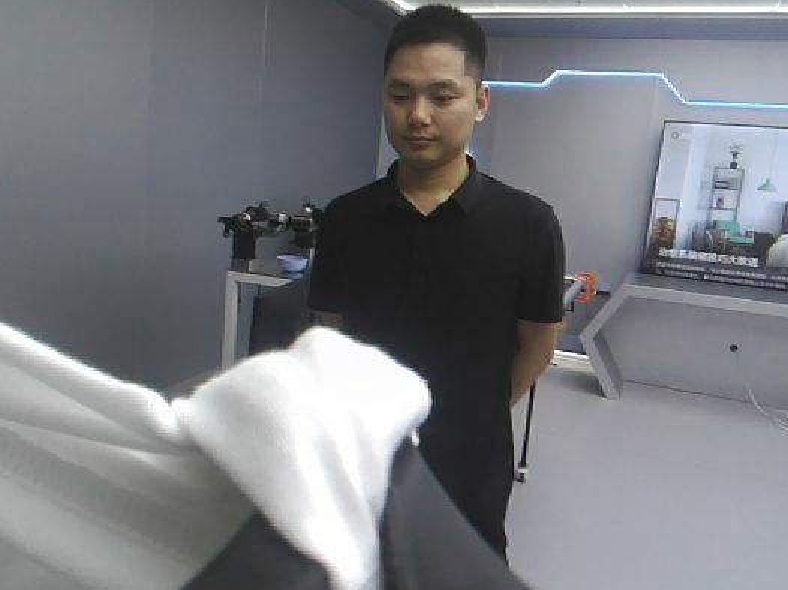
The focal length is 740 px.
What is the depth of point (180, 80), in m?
3.219
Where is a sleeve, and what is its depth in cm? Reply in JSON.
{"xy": [543, 280], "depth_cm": 125.8}
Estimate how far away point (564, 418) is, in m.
4.264
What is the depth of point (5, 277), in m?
2.604
